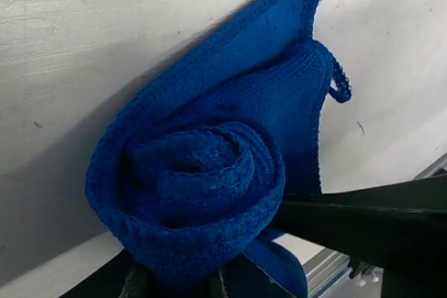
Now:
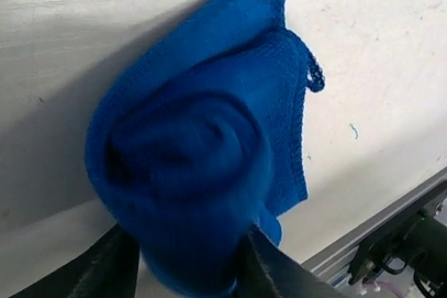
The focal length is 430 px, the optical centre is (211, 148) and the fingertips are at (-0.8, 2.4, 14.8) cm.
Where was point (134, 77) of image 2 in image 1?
[152, 97]
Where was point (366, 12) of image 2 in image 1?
[379, 6]
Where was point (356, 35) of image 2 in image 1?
[368, 31]
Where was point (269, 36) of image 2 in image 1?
[297, 48]
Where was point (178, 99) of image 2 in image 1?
[196, 121]
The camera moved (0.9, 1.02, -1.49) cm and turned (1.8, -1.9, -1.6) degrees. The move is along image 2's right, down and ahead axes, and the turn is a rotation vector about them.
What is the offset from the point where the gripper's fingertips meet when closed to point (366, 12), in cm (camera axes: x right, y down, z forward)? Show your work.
Match in image 1: (379, 6)
Lens distortion: small
Without the rotation = (379, 6) rotated by (-1.8, 1.9, 1.6) degrees = (398, 24)
Shift in x = 398 - 366 = 32 px
Pixels from centre = 398 - 211 = 187 px
Depth = (focal length * move right - pixels from centre * move ahead) / shift = (430 * 0.9 - 187 * (-1.49)) / 32 = (387 - (-278.63)) / 32 = 665.63 / 32 = 20.8 cm
Right of the camera = (x - centre x) * depth / focal length = (366 - 211) * 20.8 / 430 = 7.5 cm
Down from the camera = (y - centre y) * depth / focal length = (12 - 148) * 20.8 / 430 = -6.6 cm
Offset = (right, down, depth) - fingertips = (7.5, -6.6, 20.8) - (-0.8, 2.4, 14.8) = (8.3, -9.0, 6.0) cm
Between the fingers? no
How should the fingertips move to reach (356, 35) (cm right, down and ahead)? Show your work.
Match in image 1: (368, 31)
Lens distortion: small
Without the rotation = (368, 31) rotated by (-1.8, 1.9, 1.6) degrees = (386, 49)
Shift in x = 386 - 356 = 30 px
Pixels from centre = 386 - 211 = 175 px
Depth = (focal length * move right - pixels from centre * move ahead) / shift = (430 * 0.9 - 175 * (-1.49)) / 30 = (387 - (-260.75)) / 30 = 647.75 / 30 = 21.6 cm
Right of the camera = (x - centre x) * depth / focal length = (356 - 211) * 21.6 / 430 = 7.3 cm
Down from the camera = (y - centre y) * depth / focal length = (35 - 148) * 21.6 / 430 = -5.7 cm
Offset = (right, down, depth) - fingertips = (7.3, -5.7, 21.6) - (-0.8, 2.4, 14.8) = (8.1, -8.1, 6.8) cm
Between the fingers? no
